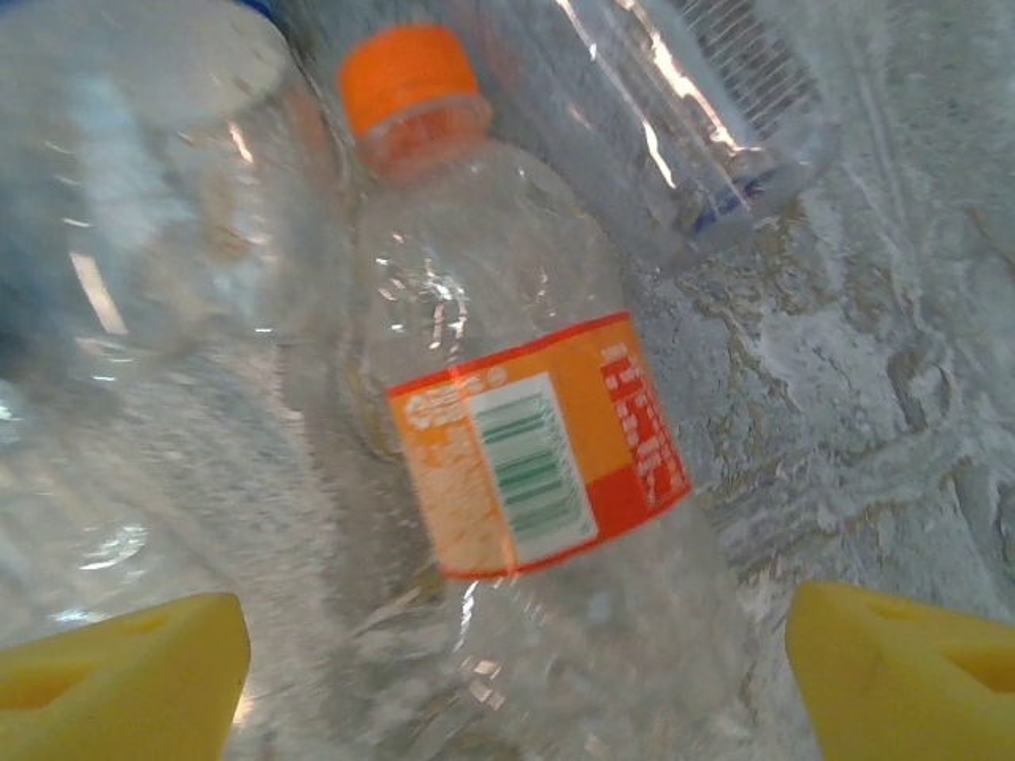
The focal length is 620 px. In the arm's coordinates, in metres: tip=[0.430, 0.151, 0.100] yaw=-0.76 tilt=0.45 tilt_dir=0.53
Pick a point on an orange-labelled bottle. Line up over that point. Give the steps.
Orange-labelled bottle: at (532, 460)
Going straight down, the gripper lands at: (499, 568)
Offset right in the picture ≈ 0.006 m
Offset up in the picture ≈ 0.021 m
Picture right, in the arm's axes = (cos(yaw), sin(yaw)) = (cos(-0.76), sin(-0.76)) = (0.725, -0.689)
Picture up, in the arm's axes = (-sin(yaw), cos(yaw)) = (0.689, 0.725)
Move = offset right × picture right + offset up × picture up = 0.006 × (0.725, -0.689) + 0.021 × (0.689, 0.725) = (0.019, 0.011) m
New position = tip + move = (0.430, 0.151) + (0.019, 0.011) = (0.449, 0.162) m
Distance to move = √(0.019² + 0.011²) = 0.022 m
Lined up before moving (within 0.02 m)? 0.022 ≥ 0.02, so no
